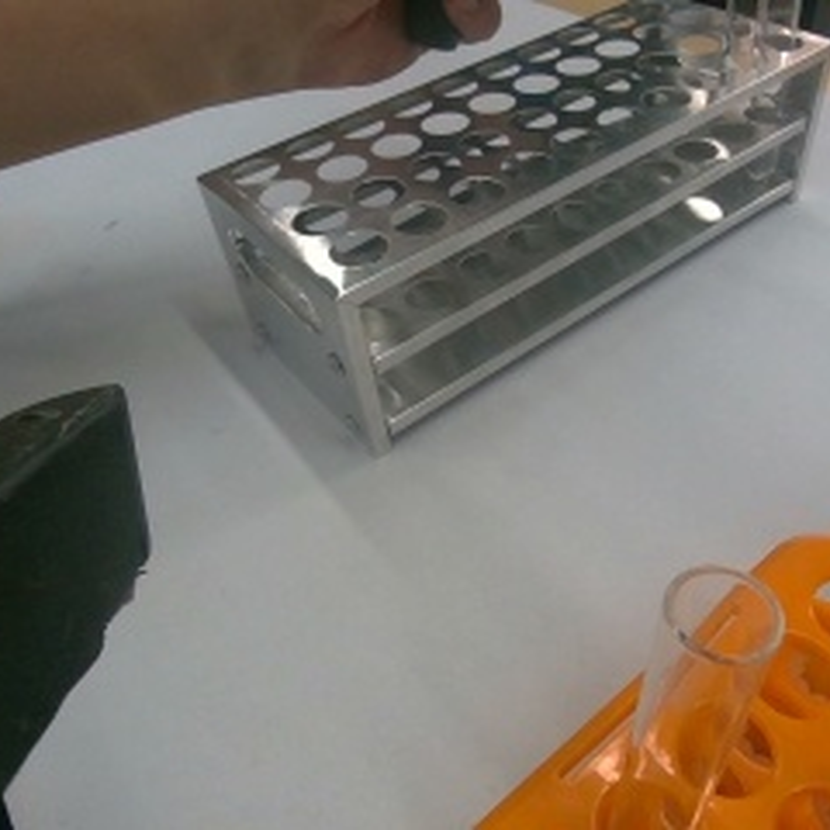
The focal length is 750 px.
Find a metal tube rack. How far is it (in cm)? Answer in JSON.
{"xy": [451, 219], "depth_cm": 24.0}
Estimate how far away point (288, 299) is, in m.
0.265
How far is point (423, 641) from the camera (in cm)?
21.9
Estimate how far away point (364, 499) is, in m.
0.258
